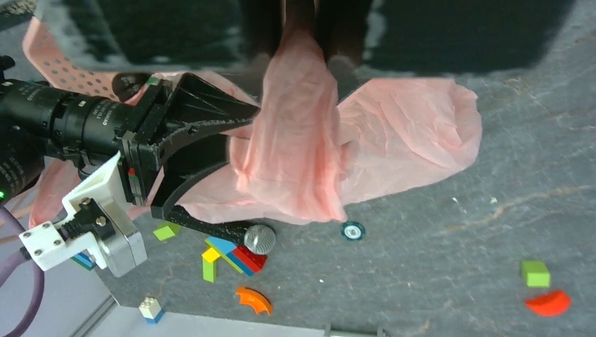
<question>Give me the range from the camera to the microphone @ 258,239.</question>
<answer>Maybe 512 mm.</answer>
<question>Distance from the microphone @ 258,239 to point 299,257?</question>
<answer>Roughly 98 mm in a straight line.</answer>
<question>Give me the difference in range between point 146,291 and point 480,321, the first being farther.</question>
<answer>The gap is 270 mm.</answer>
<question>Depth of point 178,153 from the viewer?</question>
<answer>I'd estimate 287 mm.</answer>
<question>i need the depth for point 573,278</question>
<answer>Looks like 430 mm.</answer>
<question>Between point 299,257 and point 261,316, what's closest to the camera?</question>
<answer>Pretty sure it's point 299,257.</answer>
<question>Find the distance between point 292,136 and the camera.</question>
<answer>75 mm, roughly.</answer>
